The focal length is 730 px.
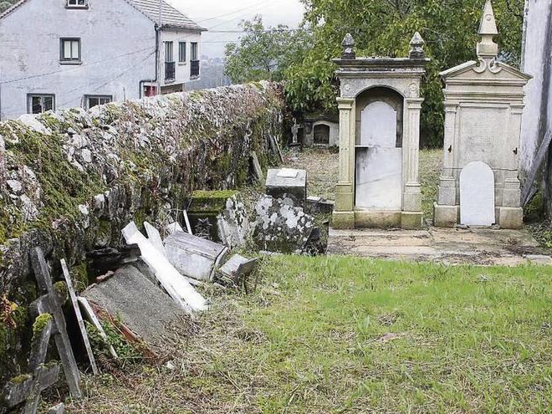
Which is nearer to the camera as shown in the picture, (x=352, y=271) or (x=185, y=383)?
(x=185, y=383)

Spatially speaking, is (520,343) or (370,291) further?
(370,291)

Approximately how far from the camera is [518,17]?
20.0m

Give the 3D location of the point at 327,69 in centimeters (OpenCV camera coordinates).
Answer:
(137, -368, 1953)

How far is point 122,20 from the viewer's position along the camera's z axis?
27.3 meters

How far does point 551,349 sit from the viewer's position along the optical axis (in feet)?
15.8

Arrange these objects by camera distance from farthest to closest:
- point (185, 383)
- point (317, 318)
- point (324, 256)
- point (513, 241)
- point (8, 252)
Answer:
point (513, 241) → point (324, 256) → point (317, 318) → point (185, 383) → point (8, 252)

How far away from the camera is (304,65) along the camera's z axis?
66.5 feet

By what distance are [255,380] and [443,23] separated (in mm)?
16675

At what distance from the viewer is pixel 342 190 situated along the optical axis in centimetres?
1065

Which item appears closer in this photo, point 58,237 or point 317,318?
point 58,237

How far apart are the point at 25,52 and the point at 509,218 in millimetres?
22290

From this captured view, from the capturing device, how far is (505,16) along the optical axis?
1962 cm

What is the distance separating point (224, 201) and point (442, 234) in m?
3.77

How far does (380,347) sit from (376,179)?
6.07 meters

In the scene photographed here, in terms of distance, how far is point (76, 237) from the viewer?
179 inches

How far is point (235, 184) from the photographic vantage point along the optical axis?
12002mm

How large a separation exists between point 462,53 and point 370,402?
17.0 metres

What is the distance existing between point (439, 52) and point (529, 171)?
852 centimetres

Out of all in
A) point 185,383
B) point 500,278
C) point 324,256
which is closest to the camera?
point 185,383

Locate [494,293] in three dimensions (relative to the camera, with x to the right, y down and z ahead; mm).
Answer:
(1830, 728, 6138)

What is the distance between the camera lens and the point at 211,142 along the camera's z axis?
9.88 m

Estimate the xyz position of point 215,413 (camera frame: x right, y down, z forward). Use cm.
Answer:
(-32, 110, 389)
